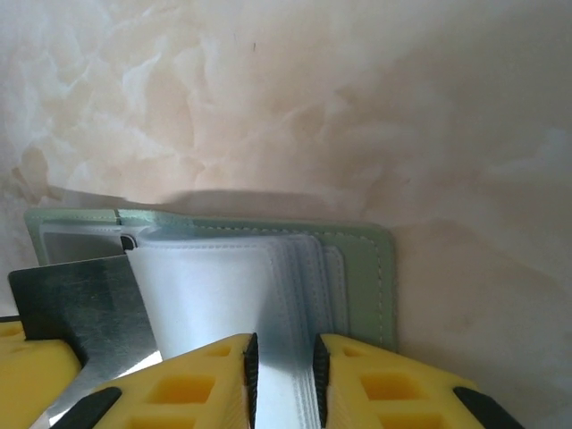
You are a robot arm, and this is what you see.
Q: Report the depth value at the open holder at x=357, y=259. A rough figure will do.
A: Somewhere near 8 centimeters.
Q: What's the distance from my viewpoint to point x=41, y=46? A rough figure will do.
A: It's 14 centimeters away.
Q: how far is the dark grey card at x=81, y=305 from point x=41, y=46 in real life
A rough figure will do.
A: Around 10 centimeters.
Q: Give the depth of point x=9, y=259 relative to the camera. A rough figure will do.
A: Its depth is about 22 centimeters.
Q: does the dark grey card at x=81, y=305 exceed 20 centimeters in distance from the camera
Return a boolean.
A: False
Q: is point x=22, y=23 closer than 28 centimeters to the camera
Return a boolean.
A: True
